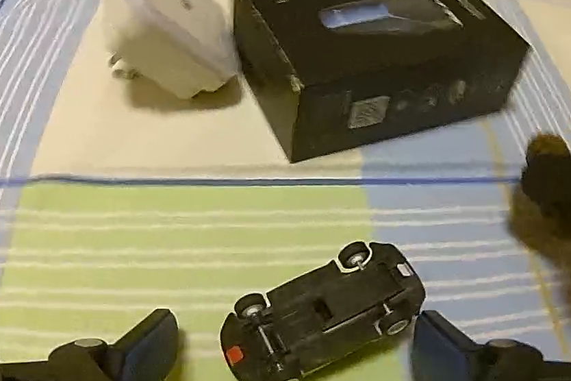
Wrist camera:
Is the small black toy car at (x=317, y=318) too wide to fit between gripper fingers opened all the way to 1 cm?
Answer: yes
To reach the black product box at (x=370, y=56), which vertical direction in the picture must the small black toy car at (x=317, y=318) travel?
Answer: up
